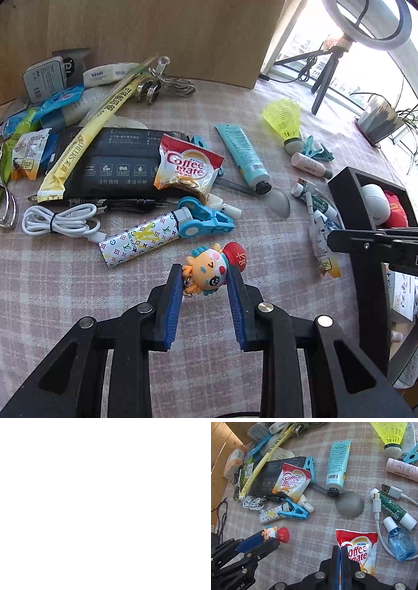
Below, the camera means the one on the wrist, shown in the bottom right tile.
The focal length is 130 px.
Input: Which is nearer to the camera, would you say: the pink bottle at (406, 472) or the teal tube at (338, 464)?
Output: pink bottle
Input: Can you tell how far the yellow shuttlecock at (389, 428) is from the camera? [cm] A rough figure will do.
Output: 14
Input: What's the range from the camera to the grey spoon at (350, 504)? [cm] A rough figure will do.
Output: 17
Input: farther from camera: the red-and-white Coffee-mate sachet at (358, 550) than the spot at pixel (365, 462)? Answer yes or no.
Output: No
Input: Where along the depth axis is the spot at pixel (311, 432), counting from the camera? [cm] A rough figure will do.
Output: 26
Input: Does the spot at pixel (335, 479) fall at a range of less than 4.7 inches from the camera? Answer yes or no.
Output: No
